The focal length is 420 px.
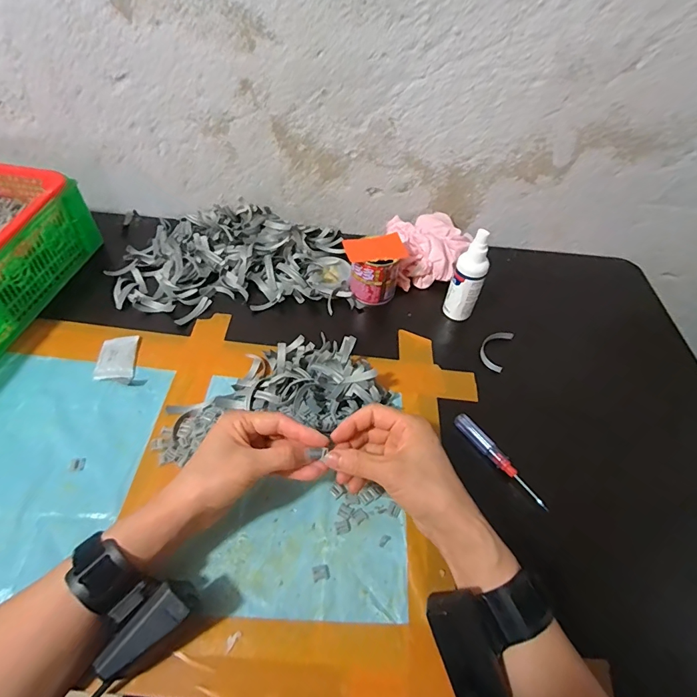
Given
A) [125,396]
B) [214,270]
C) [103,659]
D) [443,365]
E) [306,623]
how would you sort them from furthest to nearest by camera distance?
[214,270] > [443,365] > [125,396] > [306,623] > [103,659]

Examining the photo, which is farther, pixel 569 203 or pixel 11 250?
pixel 569 203

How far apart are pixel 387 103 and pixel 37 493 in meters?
0.59

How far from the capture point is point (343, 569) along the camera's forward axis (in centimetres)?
36.6

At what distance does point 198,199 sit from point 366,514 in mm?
543

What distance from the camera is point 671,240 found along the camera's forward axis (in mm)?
668

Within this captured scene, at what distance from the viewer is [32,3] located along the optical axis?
1.618 feet

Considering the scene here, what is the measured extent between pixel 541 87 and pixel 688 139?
0.719ft

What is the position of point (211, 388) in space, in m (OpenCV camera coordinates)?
(-0.156, 0.046, 0.475)

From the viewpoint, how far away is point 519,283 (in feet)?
2.10

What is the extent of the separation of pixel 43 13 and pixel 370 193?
454mm

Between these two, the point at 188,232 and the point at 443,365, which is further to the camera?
the point at 188,232

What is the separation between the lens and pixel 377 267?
0.54 meters

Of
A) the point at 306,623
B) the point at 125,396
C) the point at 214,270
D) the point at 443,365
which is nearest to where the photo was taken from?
the point at 306,623

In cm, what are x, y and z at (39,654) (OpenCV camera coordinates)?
(-20.1, 20.0, 27.3)

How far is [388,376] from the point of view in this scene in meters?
0.50

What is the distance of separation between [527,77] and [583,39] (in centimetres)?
6.6

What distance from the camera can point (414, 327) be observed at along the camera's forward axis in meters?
0.58

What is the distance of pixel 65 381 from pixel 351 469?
0.35m

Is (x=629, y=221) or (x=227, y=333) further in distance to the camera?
(x=629, y=221)

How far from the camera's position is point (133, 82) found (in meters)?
0.55

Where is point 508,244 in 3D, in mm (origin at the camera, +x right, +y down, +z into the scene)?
(263, -172, 690)

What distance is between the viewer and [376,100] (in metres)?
0.55
